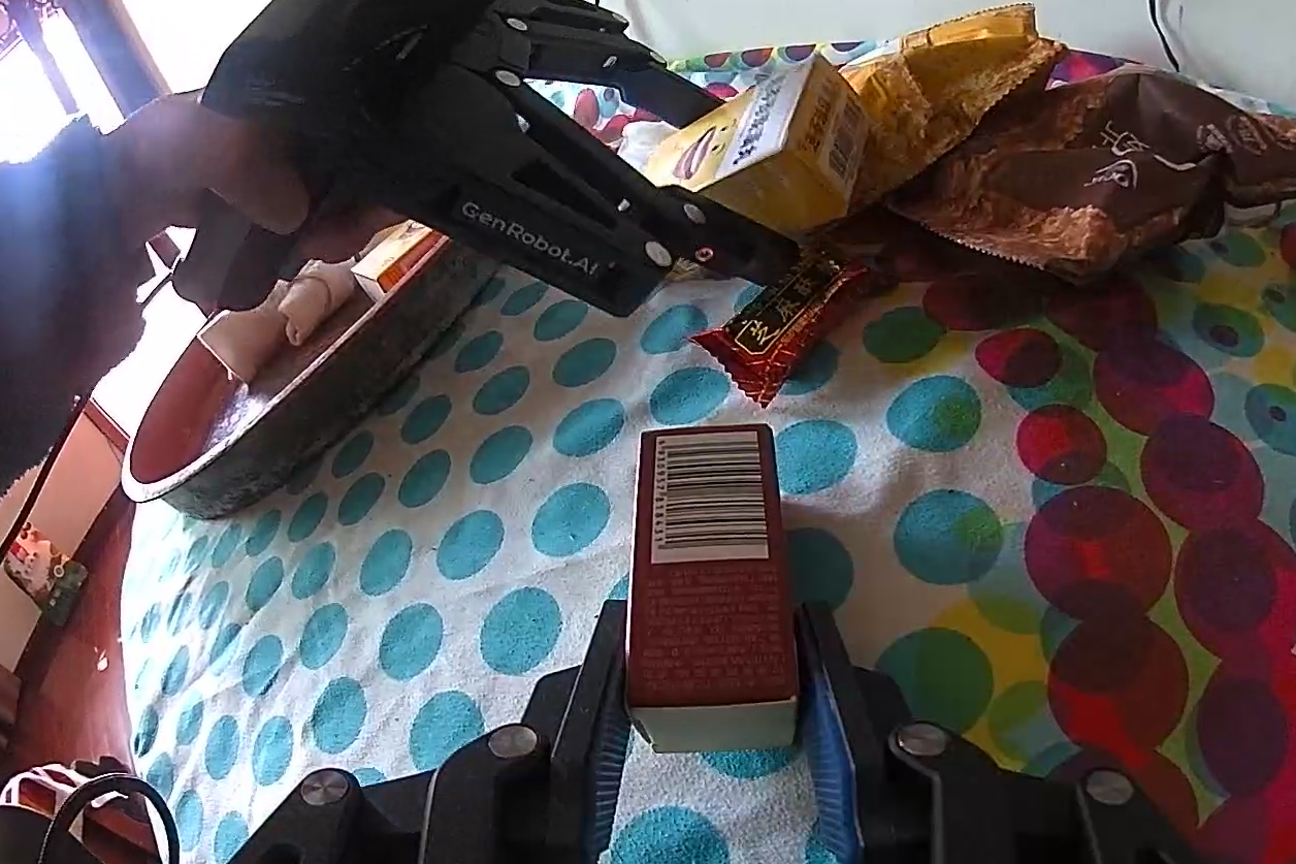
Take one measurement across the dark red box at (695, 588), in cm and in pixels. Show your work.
Physical size ~ 2.8 cm
Opposite edges: (630, 592), (790, 583)
Apparent size = sqrt((790 - 630)**2 + (592 - 583)**2) = 160 px
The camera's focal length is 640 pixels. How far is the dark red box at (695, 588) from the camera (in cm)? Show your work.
Distance from the camera = focal length * physical size / apparent size = 640 * 2.8 / 160 = 11.2 cm
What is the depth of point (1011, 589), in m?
0.12
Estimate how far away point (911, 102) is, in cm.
18.1
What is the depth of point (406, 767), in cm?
13.8
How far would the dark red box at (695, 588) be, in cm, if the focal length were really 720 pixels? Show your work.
Distance from the camera = focal length * physical size / apparent size = 720 * 2.8 / 160 = 12.6 cm
